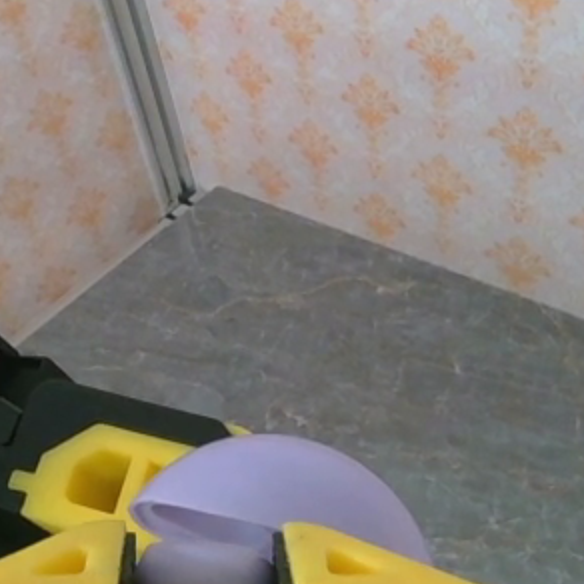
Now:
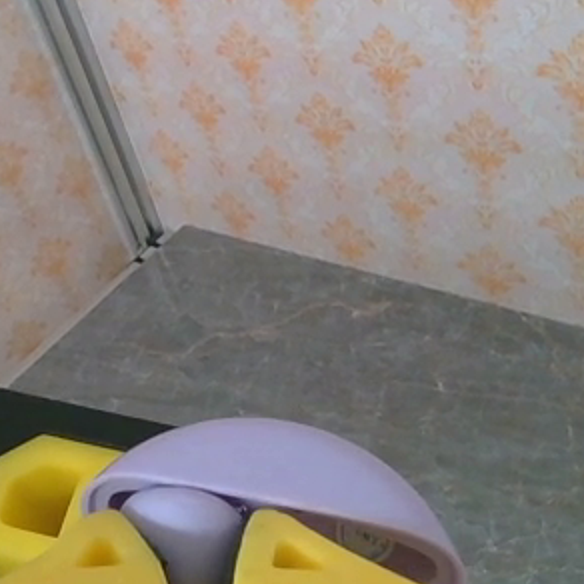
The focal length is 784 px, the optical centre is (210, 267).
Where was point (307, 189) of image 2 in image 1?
[344, 164]
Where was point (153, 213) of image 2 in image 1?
[187, 171]
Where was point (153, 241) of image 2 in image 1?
[185, 198]
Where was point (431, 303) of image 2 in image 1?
[454, 286]
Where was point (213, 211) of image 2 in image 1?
[247, 175]
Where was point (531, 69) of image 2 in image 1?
[581, 74]
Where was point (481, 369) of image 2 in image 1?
[497, 355]
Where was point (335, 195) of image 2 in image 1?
[371, 173]
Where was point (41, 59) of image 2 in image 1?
[92, 11]
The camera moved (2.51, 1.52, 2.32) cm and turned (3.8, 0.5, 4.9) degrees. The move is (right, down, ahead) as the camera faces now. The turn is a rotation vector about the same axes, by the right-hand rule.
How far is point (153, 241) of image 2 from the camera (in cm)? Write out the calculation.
Same point in image 1: (185, 198)
Lens distortion: small
Without the rotation = (185, 198) rotated by (-3.8, -0.5, -4.9) degrees = (175, 253)
Disparity in x = 175 - 153 = 22 px
Pixels from centre = 175 - 210 = -35 px
Depth = (focal length * move right - pixels from centre * move ahead) / disparity = (784 * 2.51 - (-35) * 2.32) / 22 = (1967.84 - (-81.2)) / 22 = 2049.04 / 22 = 93.1 cm
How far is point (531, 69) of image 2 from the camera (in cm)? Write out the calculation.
Same point in image 1: (581, 74)
Lens distortion: small
Without the rotation = (581, 74) rotated by (-3.8, -0.5, -4.9) degrees = (552, 99)
Disparity in y = 99 - 69 = 30 px
Pixels from centre = 99 - 267 = -168 px
Depth = (focal length * move down - pixels from centre * move ahead) / disparity = (784 * 1.52 - (-168) * 2.32) / 30 = (1191.68 - (-389.76)) / 30 = 1581.44 / 30 = 52.7 cm
